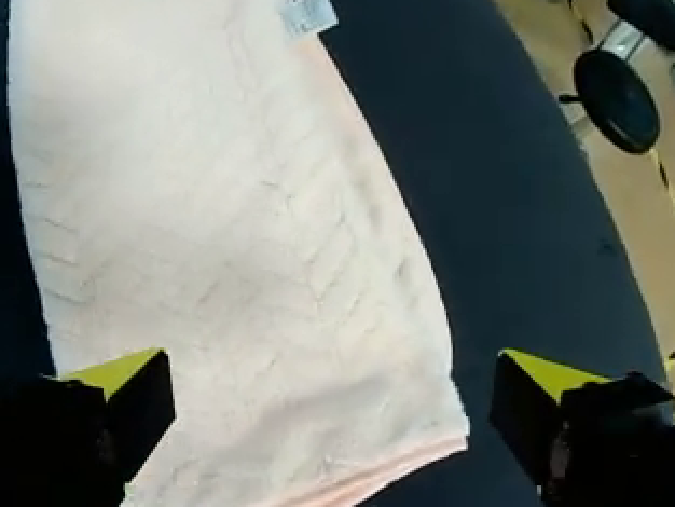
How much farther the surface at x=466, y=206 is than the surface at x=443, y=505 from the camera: 55 mm.
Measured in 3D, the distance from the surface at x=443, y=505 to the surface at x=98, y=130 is 274 mm.
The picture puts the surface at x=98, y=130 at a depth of 204 mm.
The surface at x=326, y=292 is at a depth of 222 mm.
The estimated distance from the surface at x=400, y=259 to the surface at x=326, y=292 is 52 mm.
